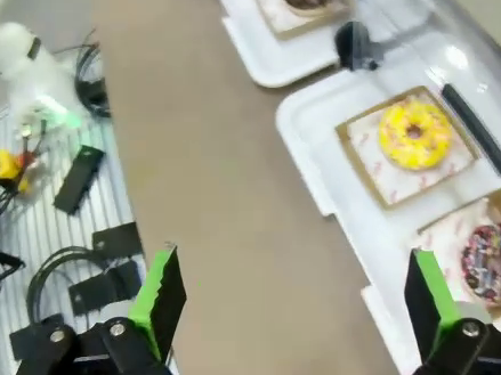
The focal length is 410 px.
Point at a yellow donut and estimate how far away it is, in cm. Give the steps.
Position in the image: (414, 131)
Endpoints: (379, 135), (450, 135)
Size in the image = 450 - 379 = 71 px
Physical size ≈ 9.1 cm
Depth = focal length × physical size / size in the image = 410 × 9.1 / 71 = 52.5 cm
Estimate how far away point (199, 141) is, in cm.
60.3
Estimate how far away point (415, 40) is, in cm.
38.0
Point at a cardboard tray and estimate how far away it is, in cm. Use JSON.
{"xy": [419, 91], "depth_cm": 53.2}
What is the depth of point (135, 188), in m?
0.59
